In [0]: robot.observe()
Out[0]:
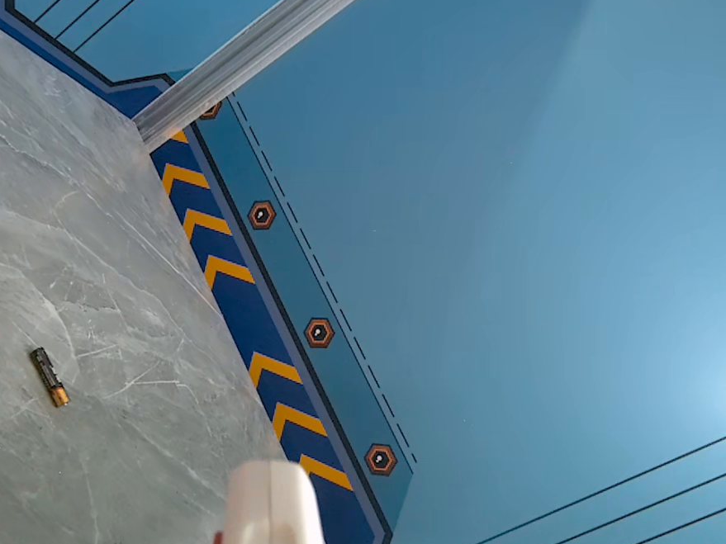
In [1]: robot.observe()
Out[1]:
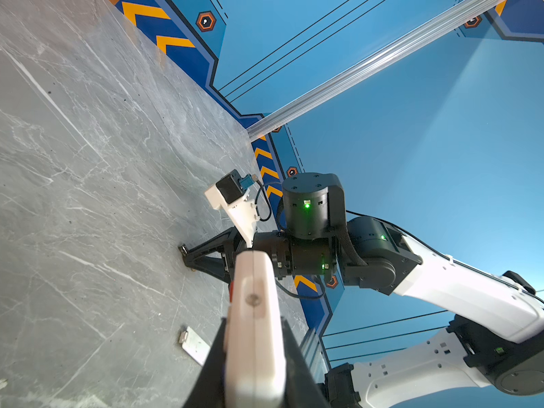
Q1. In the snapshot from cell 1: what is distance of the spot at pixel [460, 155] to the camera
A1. 72.5 cm

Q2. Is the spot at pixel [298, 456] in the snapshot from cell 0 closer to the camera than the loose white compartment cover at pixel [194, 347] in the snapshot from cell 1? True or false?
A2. false

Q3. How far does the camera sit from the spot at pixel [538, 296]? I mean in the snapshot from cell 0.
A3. 79.9 cm

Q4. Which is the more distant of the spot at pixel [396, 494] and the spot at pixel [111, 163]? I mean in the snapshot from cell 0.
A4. the spot at pixel [396, 494]

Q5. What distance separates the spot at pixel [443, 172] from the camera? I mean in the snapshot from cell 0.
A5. 84.0 cm

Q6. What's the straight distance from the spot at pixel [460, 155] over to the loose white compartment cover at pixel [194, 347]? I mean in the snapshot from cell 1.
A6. 84.6 cm

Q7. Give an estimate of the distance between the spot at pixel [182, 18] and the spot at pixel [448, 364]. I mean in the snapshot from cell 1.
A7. 77.0 cm

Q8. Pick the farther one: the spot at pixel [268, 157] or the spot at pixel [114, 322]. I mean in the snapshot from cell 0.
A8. the spot at pixel [268, 157]

